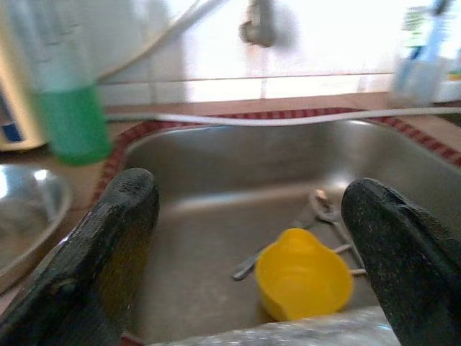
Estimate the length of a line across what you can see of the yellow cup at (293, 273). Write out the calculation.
Real size ≈ 10.7 cm
Endpoints: (256, 281), (346, 264)
Apparent size = √((346 - 256)² + (281 - 264)²) = 92 px
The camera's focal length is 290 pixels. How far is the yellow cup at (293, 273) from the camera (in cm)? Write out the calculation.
Depth = focal length × real size / apparent size = 290 × 10.7 / 92 = 33.7 cm
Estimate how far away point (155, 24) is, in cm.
42.4
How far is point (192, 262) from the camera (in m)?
0.397
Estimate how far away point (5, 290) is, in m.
0.183
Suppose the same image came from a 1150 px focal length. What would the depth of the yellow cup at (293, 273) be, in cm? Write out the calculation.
Depth = focal length × real size / apparent size = 1150 × 10.7 / 92 = 133.8 cm
